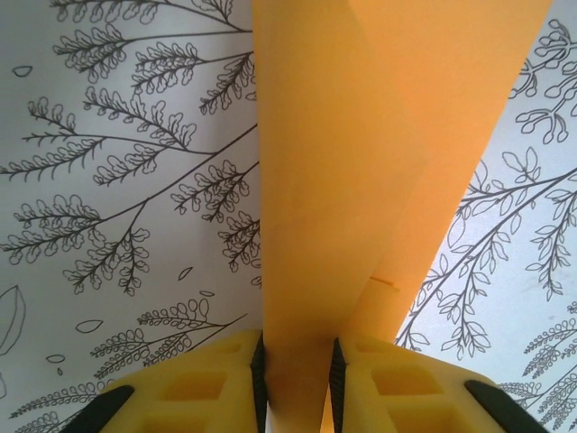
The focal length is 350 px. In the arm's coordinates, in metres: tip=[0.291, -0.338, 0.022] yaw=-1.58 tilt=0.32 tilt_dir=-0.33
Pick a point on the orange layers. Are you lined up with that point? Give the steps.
Orange layers: at (361, 180)
Where the gripper would land: (298, 345)
Gap right in the image ≈ 0.015 m
Gap up in the image ≈ 0.044 m
Image right, in the arm's axes = (cos(yaw), sin(yaw)) = (cos(-1.58), sin(-1.58)) = (-0.009, -1.000)
Image up, in the arm's axes = (-sin(yaw), cos(yaw)) = (1.000, -0.009)
Move = gap right × image right + gap up × image up = 0.015 × (-0.009, -1.000) + 0.044 × (1.000, -0.009) = (0.044, -0.015) m
New position = tip + move = (0.291, -0.338) + (0.044, -0.015) = (0.335, -0.353) m
Distance to move = √(0.044² + (-0.015)²) = 0.046 m
Lined up (within 0.02 m)? 0.046 ≥ 0.02, so no
